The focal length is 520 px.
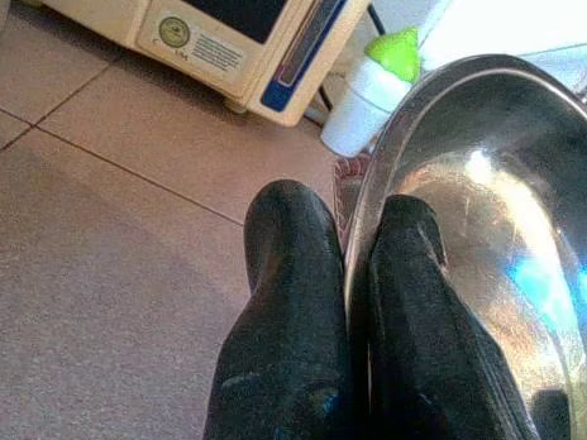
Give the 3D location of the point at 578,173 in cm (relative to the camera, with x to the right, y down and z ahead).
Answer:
(10.8, -1.7, 18.9)

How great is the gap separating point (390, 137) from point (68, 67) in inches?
10.63

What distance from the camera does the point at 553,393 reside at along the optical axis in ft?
0.59

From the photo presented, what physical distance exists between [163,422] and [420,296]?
13.4 cm

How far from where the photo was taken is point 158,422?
0.17 m

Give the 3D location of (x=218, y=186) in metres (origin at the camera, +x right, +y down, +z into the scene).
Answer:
(-0.044, -0.019, 0.300)

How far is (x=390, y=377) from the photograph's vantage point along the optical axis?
6.3cm

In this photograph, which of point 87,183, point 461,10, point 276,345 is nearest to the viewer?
point 276,345

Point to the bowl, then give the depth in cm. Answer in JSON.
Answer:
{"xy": [518, 288], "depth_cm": 18.5}

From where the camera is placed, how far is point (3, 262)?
0.617 feet

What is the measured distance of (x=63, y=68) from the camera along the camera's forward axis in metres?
0.30

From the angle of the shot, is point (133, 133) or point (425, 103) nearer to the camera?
point (425, 103)

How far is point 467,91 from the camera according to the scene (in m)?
0.14

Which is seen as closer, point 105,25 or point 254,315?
point 254,315

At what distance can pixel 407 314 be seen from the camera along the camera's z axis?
2.62 inches

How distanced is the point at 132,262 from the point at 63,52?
174mm

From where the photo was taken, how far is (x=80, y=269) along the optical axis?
0.668ft

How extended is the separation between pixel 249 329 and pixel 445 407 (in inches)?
0.99
